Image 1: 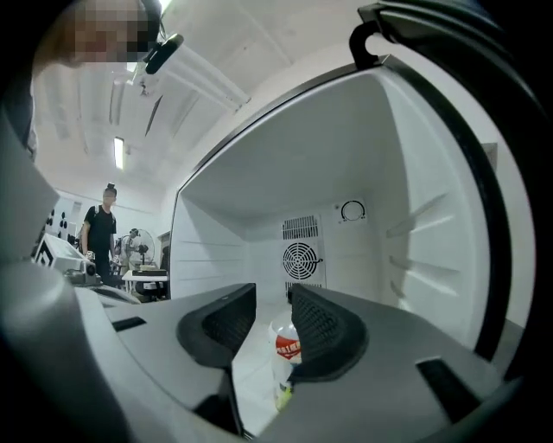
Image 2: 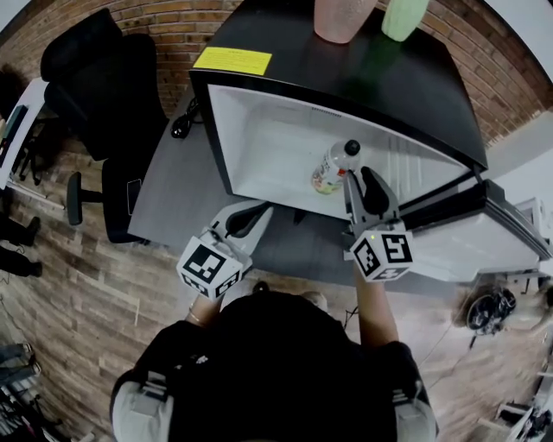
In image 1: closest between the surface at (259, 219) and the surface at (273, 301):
The surface at (273, 301)
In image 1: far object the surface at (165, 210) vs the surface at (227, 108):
The surface at (165, 210)
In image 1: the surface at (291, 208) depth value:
314 mm
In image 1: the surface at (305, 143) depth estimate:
136 mm
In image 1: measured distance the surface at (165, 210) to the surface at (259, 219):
3570 mm
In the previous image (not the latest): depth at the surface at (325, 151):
144 mm
